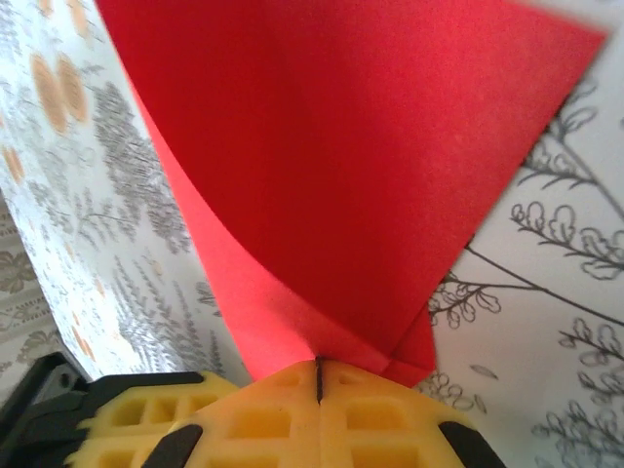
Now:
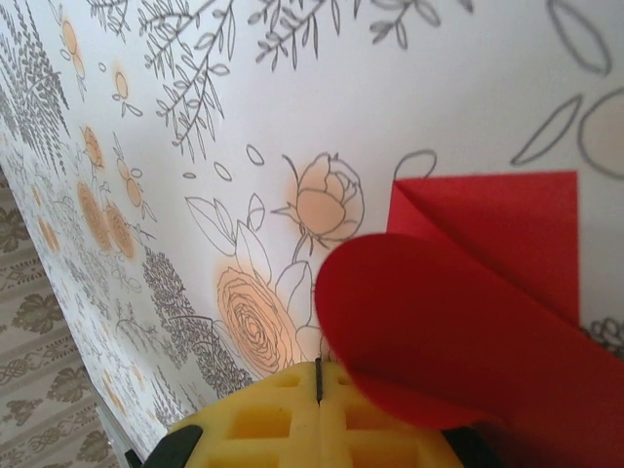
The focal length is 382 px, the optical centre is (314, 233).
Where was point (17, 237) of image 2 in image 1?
out of view
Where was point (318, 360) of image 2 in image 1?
on the gripper
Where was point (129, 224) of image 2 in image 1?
[79, 72]
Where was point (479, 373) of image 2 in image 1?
out of view
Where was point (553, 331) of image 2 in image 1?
out of view
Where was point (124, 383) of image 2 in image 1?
[90, 314]
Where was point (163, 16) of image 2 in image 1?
out of view
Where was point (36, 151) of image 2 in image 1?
out of view
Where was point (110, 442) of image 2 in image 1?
hidden
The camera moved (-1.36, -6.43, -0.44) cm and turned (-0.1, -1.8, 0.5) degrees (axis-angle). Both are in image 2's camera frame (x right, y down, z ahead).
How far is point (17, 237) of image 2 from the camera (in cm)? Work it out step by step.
Same point in image 1: out of view, so can't triangulate
Estimated depth ~ 55.1 cm
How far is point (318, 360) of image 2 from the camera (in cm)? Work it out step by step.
Same point in image 1: it moves with the camera, so can't triangulate
Estimated depth ~ 9.1 cm
